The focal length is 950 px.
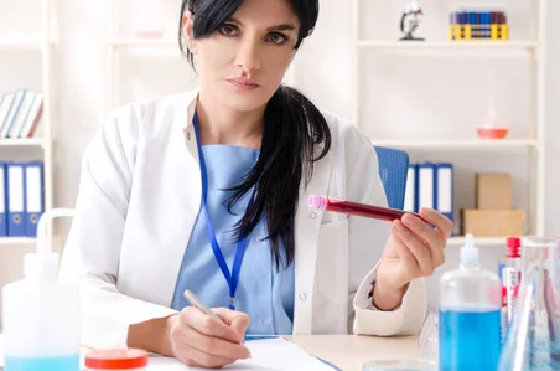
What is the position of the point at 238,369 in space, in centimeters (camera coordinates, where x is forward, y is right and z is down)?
(132, -6, 25)

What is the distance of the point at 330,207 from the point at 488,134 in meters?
2.70

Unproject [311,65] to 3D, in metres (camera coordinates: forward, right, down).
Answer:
(4.00, 0.13, -0.51)

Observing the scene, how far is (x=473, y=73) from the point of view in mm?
4051

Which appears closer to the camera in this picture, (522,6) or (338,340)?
(338,340)

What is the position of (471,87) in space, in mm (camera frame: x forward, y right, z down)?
(4052, 818, -418)

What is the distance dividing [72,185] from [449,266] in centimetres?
162

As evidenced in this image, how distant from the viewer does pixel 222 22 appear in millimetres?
1739

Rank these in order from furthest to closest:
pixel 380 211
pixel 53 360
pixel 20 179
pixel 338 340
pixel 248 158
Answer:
1. pixel 20 179
2. pixel 248 158
3. pixel 338 340
4. pixel 380 211
5. pixel 53 360

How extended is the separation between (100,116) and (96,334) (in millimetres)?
2570

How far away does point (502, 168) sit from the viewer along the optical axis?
407 centimetres

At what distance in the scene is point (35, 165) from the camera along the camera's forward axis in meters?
3.73

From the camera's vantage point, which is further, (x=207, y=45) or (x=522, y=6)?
(x=522, y=6)

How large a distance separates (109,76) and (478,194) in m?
1.58

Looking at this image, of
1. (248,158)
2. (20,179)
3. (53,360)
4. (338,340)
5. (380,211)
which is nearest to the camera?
(53,360)

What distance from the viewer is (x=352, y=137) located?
1981 millimetres

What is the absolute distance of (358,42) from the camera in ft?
12.3

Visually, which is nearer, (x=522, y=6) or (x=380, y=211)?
(x=380, y=211)

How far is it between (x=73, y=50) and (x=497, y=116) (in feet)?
5.91

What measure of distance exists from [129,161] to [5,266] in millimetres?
2340

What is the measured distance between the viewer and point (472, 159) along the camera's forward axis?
4.06 m

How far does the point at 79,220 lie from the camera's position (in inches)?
69.1

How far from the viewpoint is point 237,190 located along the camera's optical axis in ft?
6.08
